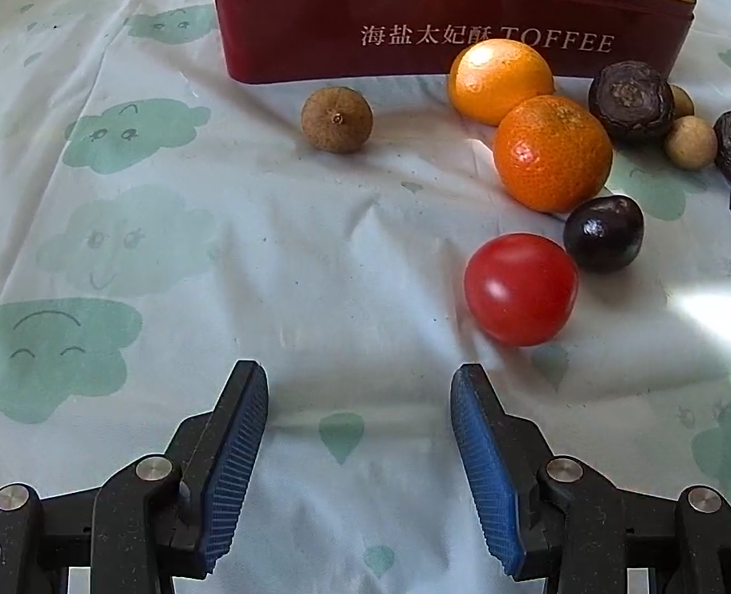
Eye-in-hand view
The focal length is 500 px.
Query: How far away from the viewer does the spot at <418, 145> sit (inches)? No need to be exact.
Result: 7
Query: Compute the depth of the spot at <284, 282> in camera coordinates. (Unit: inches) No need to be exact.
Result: 6
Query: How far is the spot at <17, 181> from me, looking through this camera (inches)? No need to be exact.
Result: 6
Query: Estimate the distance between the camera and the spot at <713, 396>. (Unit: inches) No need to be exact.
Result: 5
